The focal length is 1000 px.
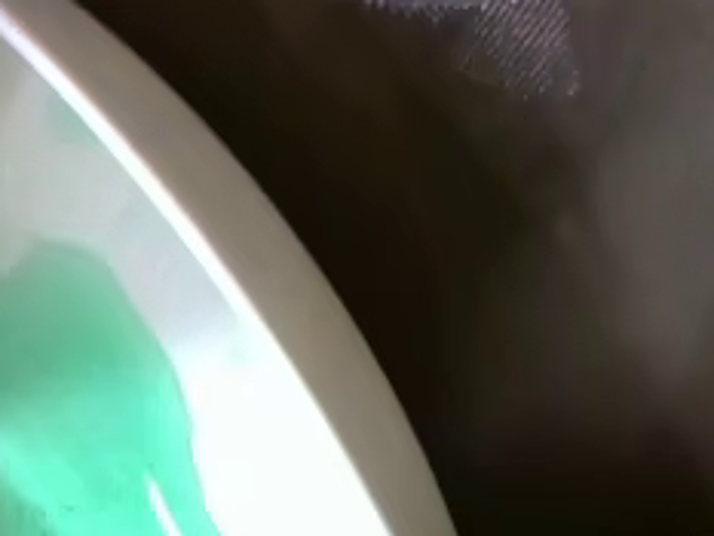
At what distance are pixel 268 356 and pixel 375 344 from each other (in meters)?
0.010

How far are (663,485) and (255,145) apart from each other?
0.047 meters

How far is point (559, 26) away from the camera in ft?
0.242

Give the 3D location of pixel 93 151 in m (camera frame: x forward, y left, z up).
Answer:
(0.103, 0.025, 0.011)

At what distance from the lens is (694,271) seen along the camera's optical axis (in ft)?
0.239

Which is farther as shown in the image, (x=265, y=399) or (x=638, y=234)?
(x=265, y=399)

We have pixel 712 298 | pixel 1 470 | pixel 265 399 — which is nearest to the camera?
pixel 712 298

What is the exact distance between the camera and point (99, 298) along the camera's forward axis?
0.111 meters

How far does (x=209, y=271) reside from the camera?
0.098 meters

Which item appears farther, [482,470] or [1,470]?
[1,470]

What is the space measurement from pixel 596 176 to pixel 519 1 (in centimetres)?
1.4

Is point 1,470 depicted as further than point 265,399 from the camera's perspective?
Yes

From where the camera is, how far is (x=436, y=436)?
91mm

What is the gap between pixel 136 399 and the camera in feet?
0.367

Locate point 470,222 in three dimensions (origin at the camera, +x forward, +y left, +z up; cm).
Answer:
(8.3, -1.0, 0.4)

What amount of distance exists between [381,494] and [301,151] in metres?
0.031

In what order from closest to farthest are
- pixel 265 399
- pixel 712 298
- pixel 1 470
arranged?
pixel 712 298
pixel 265 399
pixel 1 470

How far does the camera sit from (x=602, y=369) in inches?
3.12

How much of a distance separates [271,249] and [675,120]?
0.040m

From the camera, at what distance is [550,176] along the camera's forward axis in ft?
0.254

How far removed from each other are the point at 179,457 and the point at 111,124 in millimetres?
36

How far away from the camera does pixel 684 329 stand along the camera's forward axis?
7.4 cm

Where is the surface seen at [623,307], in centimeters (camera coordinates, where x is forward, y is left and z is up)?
(7.7, -2.1, -0.3)
